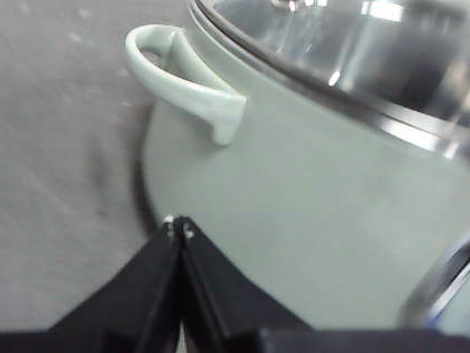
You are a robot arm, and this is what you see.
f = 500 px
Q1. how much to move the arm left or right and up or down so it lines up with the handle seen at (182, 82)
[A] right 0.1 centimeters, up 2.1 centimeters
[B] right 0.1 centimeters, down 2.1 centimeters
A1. [A] right 0.1 centimeters, up 2.1 centimeters

